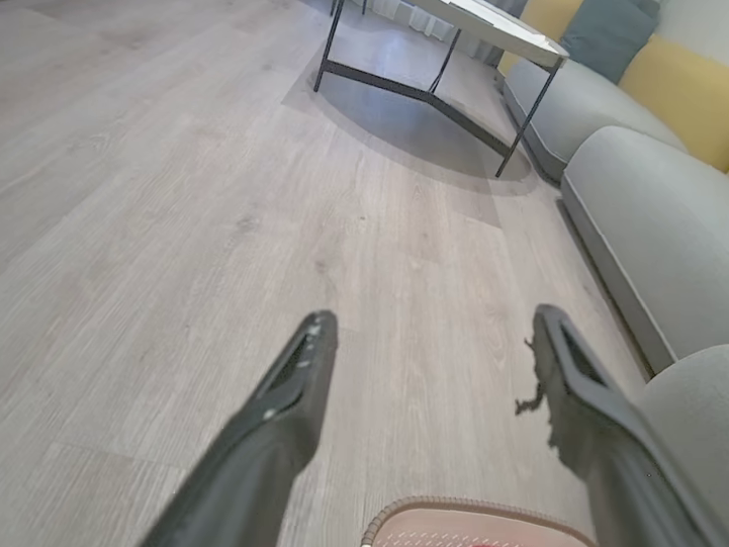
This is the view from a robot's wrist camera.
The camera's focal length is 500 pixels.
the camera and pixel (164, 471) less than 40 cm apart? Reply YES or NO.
NO
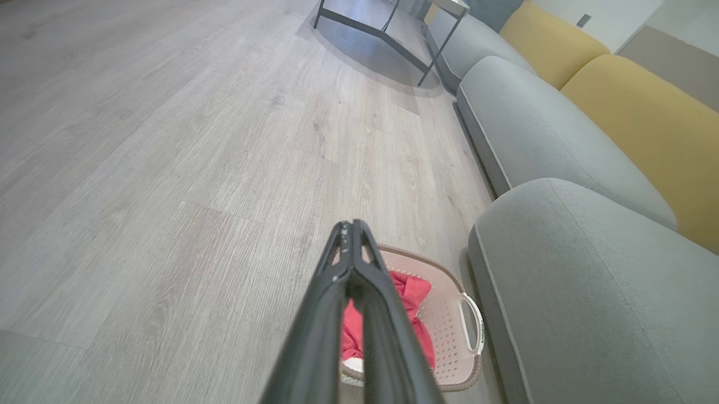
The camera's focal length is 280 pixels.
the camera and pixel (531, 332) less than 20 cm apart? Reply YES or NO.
NO
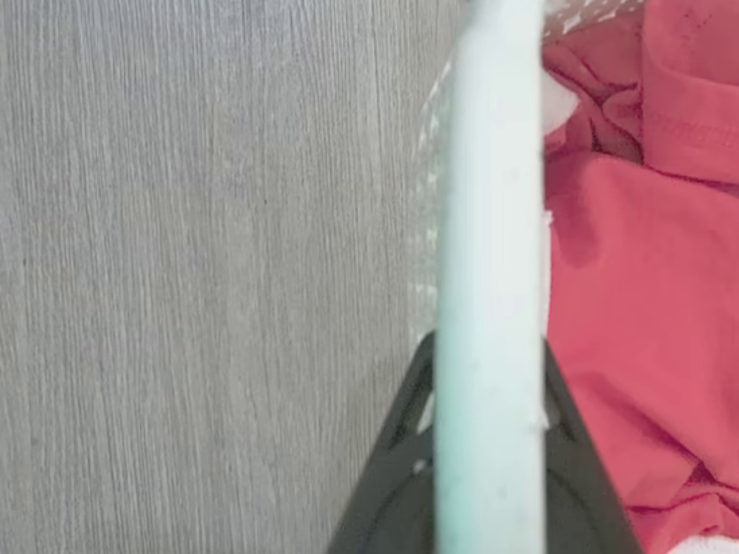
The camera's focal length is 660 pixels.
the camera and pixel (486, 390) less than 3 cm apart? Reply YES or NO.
NO
